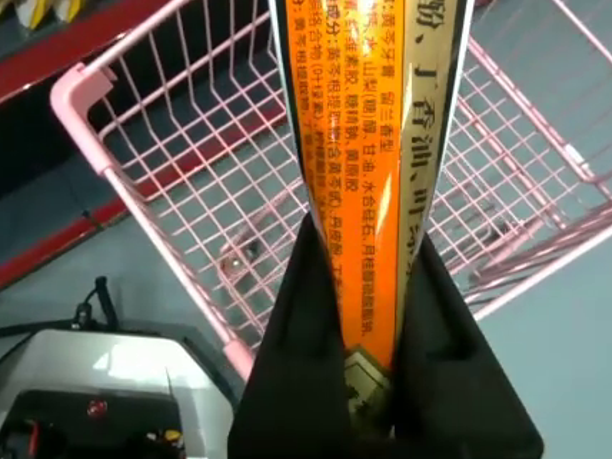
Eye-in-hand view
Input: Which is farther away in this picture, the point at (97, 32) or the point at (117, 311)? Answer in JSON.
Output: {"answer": "point at (117, 311)"}
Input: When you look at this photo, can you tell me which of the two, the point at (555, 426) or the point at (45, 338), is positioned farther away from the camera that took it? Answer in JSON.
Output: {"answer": "point at (555, 426)"}
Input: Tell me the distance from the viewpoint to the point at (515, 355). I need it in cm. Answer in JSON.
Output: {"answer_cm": 100.2}
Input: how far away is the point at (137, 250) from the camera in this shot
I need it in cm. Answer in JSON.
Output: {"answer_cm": 106.3}
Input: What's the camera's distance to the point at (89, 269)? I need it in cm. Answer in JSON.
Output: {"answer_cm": 105.0}
